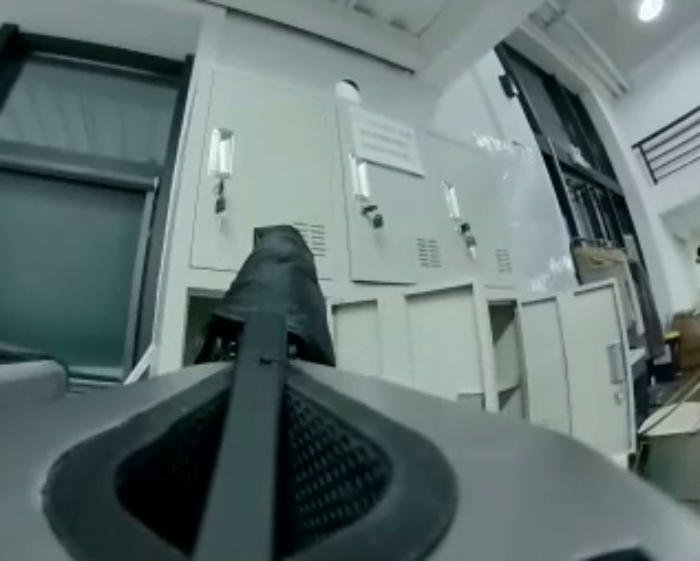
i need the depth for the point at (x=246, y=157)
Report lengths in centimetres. Close to 55.1 cm.
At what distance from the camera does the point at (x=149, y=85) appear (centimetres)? Close to 124.3 cm.
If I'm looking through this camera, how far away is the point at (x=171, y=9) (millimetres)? About 951 mm from the camera.
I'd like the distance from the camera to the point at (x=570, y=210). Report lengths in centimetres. The depth is 302.2 cm.
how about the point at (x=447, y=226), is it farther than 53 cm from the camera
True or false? True
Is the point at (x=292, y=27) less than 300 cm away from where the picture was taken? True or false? True
